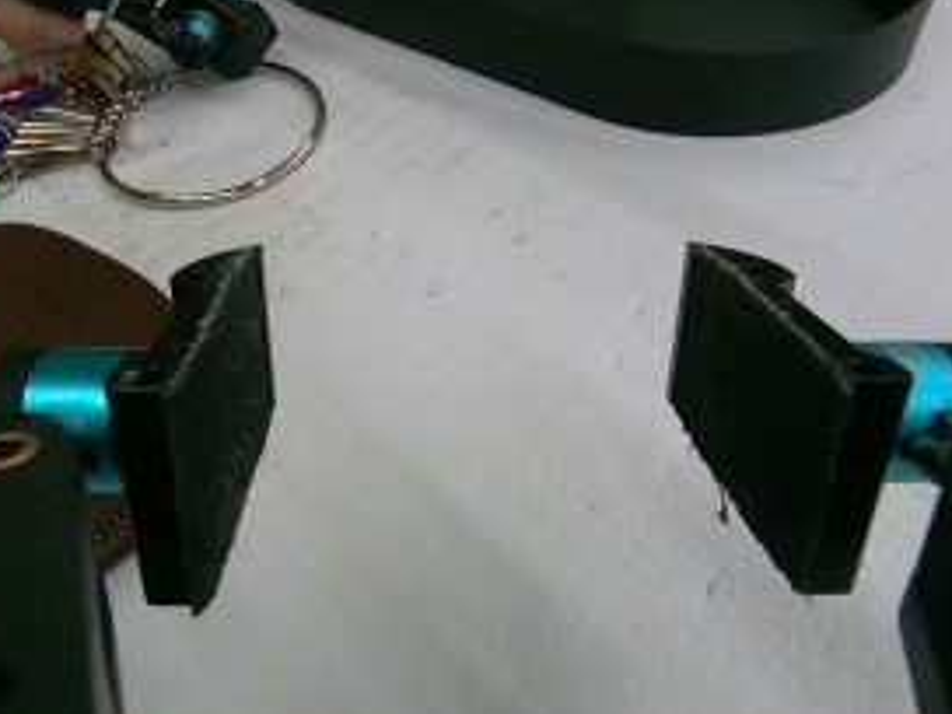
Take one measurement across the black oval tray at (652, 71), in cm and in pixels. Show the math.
Actual size ≈ 19.8 cm
Opposite edges: (358, 29), (918, 29)
Apparent size = 918 - 358 = 560 px
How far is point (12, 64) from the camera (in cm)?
31.2
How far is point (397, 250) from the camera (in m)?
0.227
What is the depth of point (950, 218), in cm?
21.1
